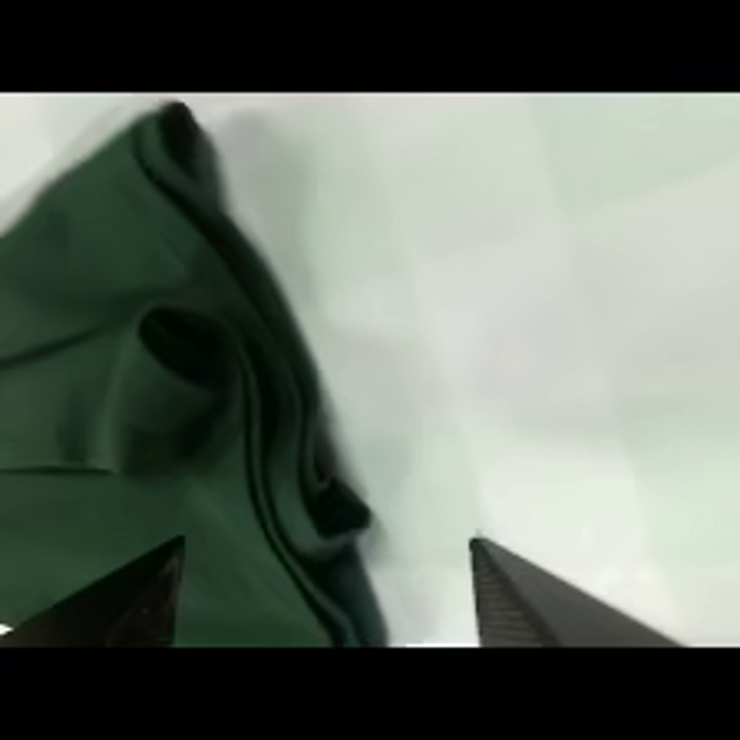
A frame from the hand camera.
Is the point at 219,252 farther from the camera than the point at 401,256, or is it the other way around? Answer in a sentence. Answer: The point at 219,252 is more distant.
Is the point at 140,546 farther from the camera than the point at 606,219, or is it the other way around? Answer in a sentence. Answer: The point at 140,546 is more distant.
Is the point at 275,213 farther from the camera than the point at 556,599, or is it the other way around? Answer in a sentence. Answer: The point at 275,213 is more distant.
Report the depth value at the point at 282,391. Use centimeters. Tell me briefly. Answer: Looks like 22.7 cm.
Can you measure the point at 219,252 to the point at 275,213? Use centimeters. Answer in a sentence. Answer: It's about 2.3 cm.
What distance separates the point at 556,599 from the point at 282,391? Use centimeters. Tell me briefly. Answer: About 10.5 cm apart.
